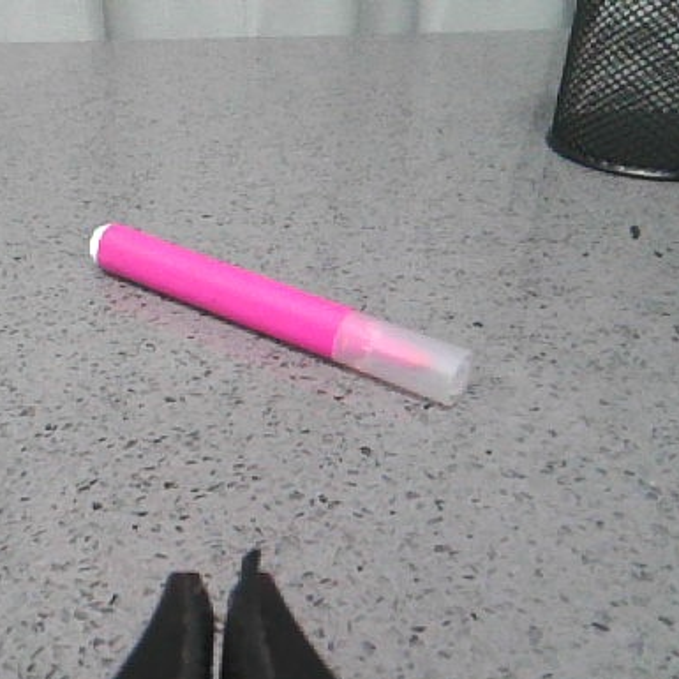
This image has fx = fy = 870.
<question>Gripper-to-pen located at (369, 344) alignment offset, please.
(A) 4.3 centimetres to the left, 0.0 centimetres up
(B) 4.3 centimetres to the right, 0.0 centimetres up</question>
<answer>B</answer>
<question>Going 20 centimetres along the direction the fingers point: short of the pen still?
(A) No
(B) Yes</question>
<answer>A</answer>
